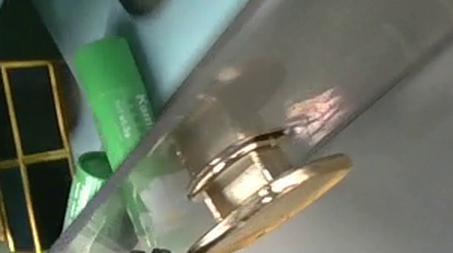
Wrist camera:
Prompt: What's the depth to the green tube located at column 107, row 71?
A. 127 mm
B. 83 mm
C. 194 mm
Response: C

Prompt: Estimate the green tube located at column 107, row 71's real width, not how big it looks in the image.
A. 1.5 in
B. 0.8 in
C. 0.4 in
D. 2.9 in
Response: B

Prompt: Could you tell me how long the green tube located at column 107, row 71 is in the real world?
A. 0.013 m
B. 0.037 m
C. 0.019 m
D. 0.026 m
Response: B

